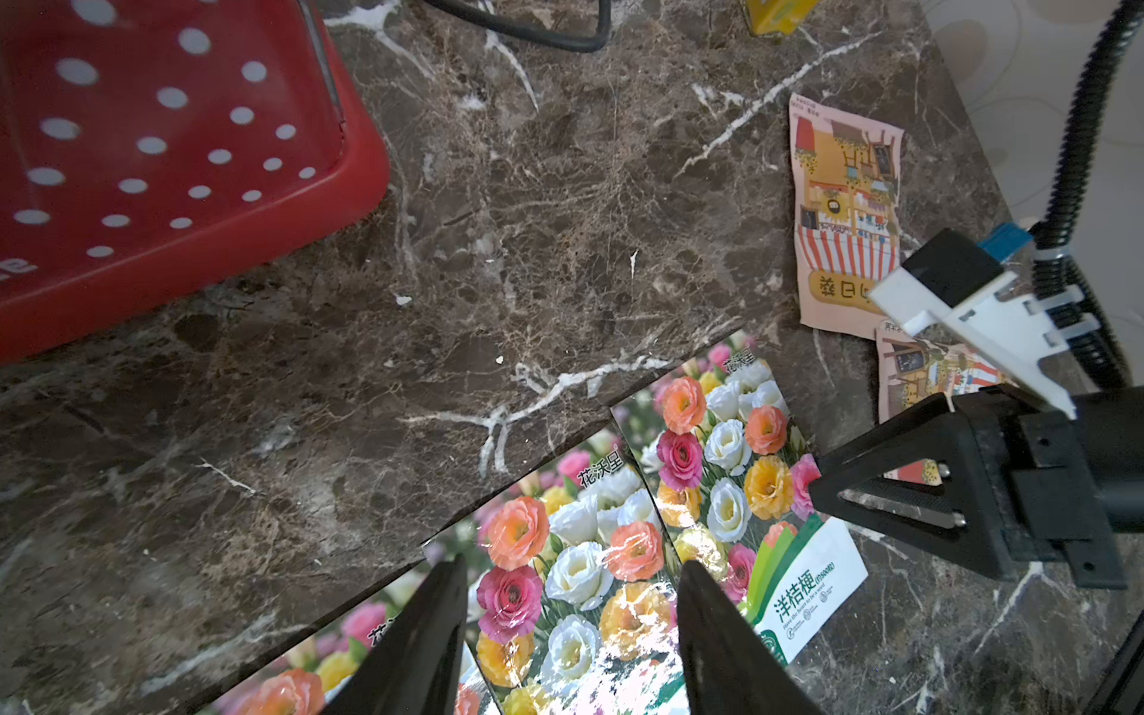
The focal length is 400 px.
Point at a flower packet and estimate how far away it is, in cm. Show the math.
Location: (729, 468)
Edges: (677, 368), (811, 636)
Size in the image = sqrt((811 - 677)^2 + (636 - 368)^2) = 300 px
Real size: about 17.6 cm
Distance = focal length * real size / size in the image = 400 * 17.6 / 300 = 23.5 cm
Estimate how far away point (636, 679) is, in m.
0.21
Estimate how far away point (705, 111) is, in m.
0.28
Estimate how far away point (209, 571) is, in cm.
16.7
